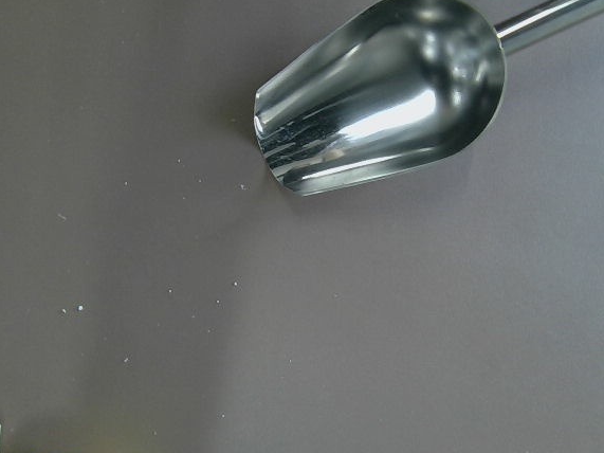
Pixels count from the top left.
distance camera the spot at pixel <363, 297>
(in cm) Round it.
Somewhere near 32 cm.
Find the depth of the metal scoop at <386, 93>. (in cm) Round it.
The camera is 29 cm from the metal scoop at <386, 93>.
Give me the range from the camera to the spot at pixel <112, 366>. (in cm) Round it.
32 cm from the camera.
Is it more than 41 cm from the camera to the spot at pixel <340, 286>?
No.
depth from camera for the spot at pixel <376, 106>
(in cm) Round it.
29 cm, roughly.
